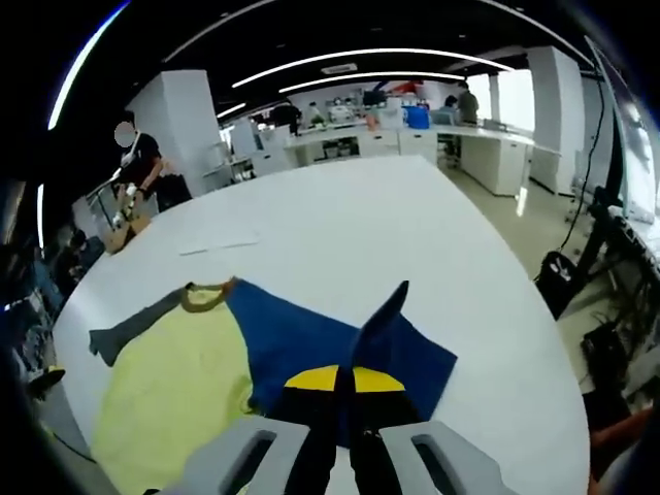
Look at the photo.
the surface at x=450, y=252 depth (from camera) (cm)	30.8
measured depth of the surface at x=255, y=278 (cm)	33.9
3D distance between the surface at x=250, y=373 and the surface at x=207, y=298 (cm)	17.6
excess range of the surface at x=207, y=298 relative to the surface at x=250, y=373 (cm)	11.1
